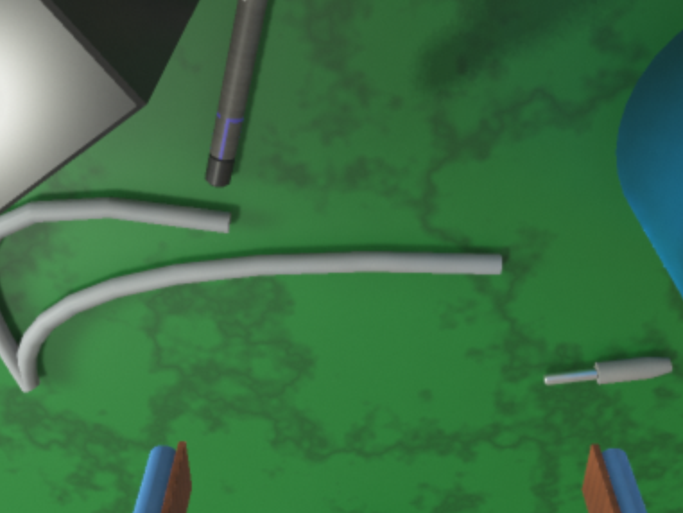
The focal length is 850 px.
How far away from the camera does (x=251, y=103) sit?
242 millimetres

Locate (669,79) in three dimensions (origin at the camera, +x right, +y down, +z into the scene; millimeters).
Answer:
(86, -46, 222)

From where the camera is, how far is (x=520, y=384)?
0.975ft

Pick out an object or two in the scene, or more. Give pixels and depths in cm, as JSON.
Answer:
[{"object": "plug", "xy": [613, 372], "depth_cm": 28.6}, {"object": "pen", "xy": [250, 17], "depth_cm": 22.1}]

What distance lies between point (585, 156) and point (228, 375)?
139mm

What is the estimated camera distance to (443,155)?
25.0 cm

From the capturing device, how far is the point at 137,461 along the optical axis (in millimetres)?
318

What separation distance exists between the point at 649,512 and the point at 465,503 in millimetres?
73

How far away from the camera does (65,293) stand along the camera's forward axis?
27.7 centimetres

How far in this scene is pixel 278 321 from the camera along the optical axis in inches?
11.14

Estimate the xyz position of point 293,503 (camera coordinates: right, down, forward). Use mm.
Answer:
(-19, 95, 330)

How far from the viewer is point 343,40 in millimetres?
232

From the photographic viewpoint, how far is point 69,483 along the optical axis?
324 mm
